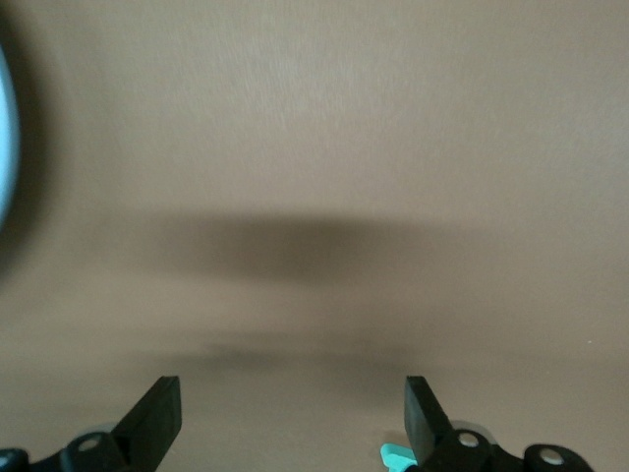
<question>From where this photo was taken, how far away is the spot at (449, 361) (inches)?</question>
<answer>About 8.1 in from the camera.</answer>
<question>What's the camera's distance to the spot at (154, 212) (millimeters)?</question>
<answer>It's about 179 mm away.</answer>
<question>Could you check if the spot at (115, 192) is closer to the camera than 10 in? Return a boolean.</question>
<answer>True</answer>
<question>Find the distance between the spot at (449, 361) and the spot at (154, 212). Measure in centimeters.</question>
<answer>Somewhere around 16.9 cm.</answer>
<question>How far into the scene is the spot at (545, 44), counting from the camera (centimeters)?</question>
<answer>It's about 17.3 cm away.</answer>
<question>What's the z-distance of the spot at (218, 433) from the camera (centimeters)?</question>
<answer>About 20.5 cm.</answer>
